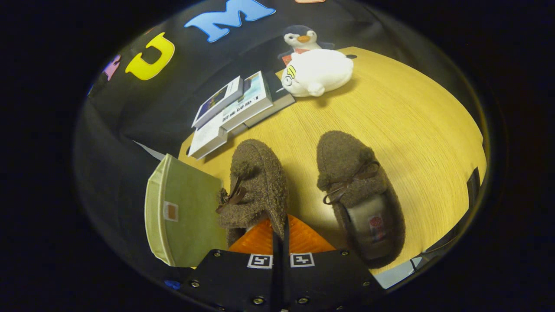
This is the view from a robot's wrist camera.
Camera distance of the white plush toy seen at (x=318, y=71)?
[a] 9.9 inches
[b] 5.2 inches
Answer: [a] 9.9 inches
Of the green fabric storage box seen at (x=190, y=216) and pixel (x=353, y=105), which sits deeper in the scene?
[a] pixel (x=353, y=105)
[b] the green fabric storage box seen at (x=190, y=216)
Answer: [a] pixel (x=353, y=105)
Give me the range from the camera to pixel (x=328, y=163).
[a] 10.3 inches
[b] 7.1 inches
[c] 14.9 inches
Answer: [b] 7.1 inches
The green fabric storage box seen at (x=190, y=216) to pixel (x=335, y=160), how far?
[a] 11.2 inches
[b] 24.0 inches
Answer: [a] 11.2 inches
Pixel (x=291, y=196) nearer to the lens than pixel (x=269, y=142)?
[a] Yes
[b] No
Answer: [a] Yes
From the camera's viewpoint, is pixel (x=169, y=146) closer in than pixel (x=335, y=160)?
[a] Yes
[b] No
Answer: [b] No
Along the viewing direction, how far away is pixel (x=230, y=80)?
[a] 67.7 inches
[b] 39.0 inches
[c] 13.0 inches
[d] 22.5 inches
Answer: [d] 22.5 inches
